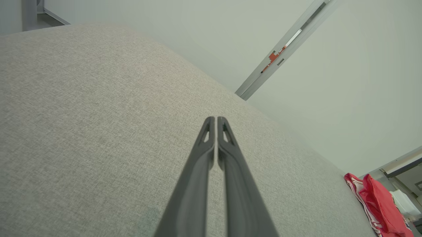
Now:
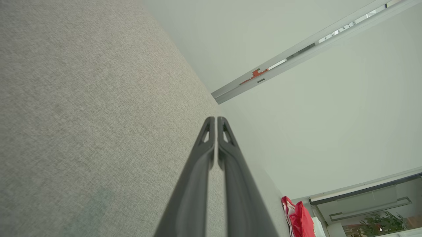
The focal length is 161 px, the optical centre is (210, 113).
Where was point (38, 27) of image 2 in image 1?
[71, 82]
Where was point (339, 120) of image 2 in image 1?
[386, 73]
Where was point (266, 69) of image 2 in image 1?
[283, 47]
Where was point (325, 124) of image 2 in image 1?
[371, 82]
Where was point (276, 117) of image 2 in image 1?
[310, 93]
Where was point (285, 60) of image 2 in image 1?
[299, 30]
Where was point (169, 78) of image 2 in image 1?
[186, 89]
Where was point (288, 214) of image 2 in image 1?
[357, 191]
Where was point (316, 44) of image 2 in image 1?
[326, 3]
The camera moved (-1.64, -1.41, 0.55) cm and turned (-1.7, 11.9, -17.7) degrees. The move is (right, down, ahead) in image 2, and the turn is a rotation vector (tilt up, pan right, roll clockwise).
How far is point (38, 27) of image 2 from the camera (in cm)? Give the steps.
In image 1: (71, 82)
Lens distortion: too large to triangulate
Depth ≈ 15.2 cm
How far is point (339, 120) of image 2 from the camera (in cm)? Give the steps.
In image 1: (386, 73)
Lens distortion: too large to triangulate
Depth ≈ 78.7 cm
